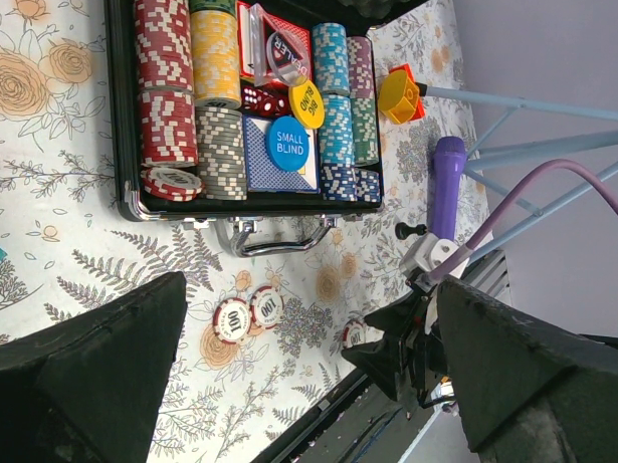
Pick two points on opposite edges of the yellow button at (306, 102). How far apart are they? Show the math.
Real size ~ 4.3 cm
Endpoints: (300, 85), (316, 128)
Size in pixels = sqrt((316 - 300)**2 + (128 - 85)**2) = 46 px
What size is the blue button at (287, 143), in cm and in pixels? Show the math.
Real size ~ 4.9 cm
Endpoints: (287, 117), (287, 171)
Size in pixels = 171 - 117 = 54 px
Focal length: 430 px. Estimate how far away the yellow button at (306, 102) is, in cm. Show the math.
Distance = focal length * real size / size in pixels = 430 * 4.3 / 46 = 40.2 cm
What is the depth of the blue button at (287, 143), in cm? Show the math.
Distance = focal length * real size / size in pixels = 430 * 4.9 / 54 = 39.0 cm
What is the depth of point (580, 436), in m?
0.067
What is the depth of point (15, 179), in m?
0.263
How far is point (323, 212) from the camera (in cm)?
42.2
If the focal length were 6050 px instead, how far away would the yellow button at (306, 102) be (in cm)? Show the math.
Distance = focal length * real size / size in pixels = 6050 * 4.3 / 46 = 565.5 cm
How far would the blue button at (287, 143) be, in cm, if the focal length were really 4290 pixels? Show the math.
Distance = focal length * real size / size in pixels = 4290 * 4.9 / 54 = 389.3 cm
